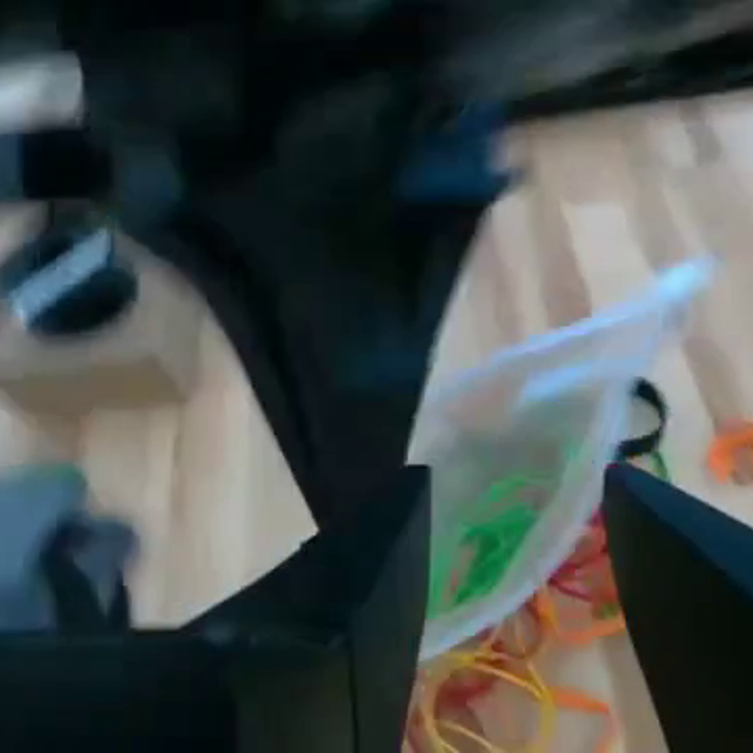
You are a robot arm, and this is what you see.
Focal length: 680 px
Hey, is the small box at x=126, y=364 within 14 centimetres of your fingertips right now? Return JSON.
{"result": false}

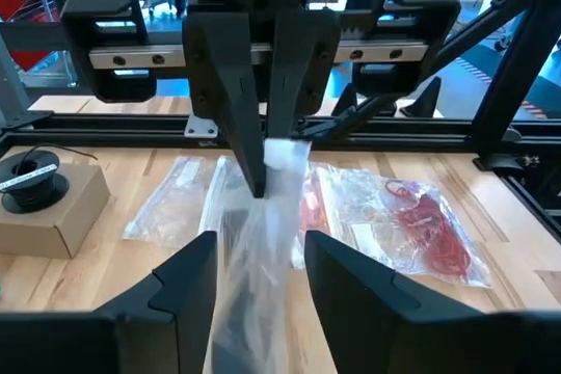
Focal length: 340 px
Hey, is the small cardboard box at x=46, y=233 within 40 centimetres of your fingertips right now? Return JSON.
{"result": true}

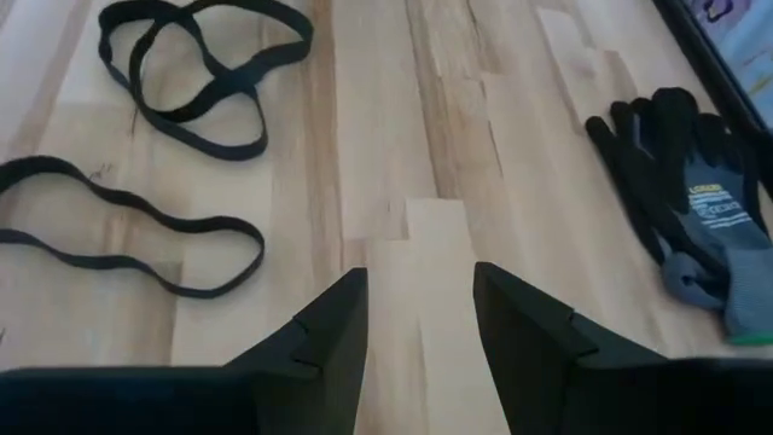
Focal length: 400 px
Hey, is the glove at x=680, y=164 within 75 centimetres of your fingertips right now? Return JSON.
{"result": true}

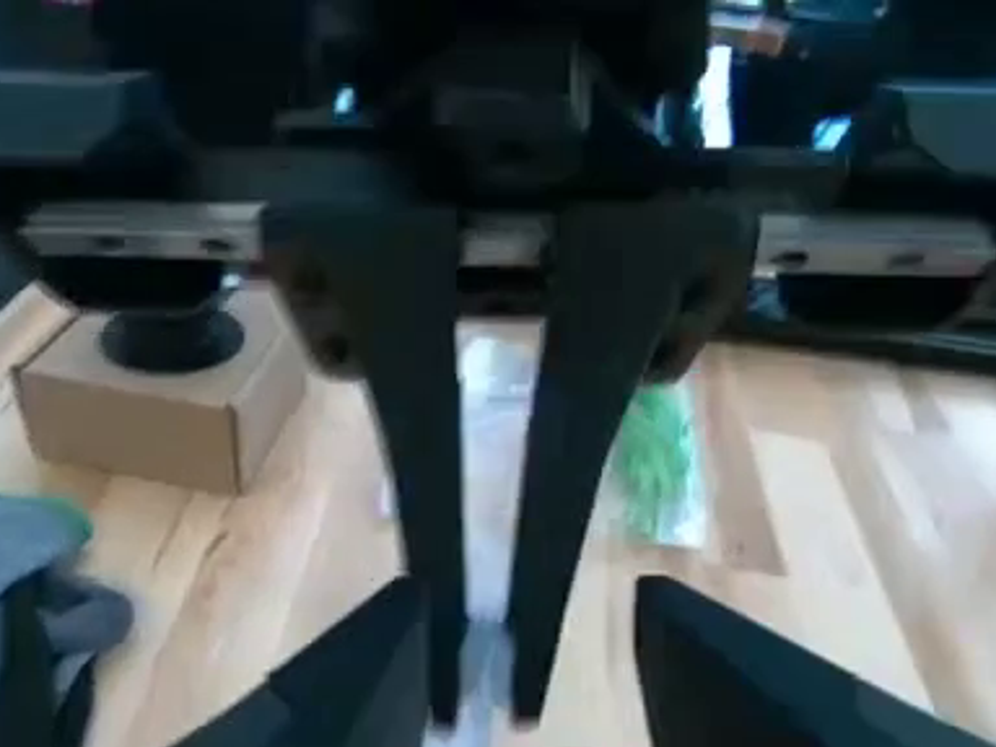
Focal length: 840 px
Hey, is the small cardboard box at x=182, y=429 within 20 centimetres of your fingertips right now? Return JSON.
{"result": false}

